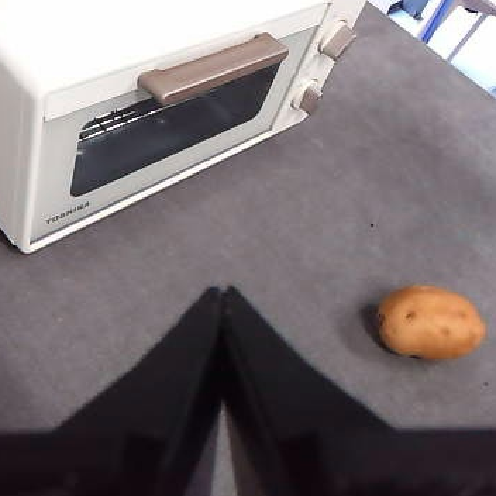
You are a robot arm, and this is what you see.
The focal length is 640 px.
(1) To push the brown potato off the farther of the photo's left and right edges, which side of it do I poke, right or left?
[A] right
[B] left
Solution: [A] right
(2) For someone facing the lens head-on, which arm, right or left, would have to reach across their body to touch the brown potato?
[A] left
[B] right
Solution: [B] right
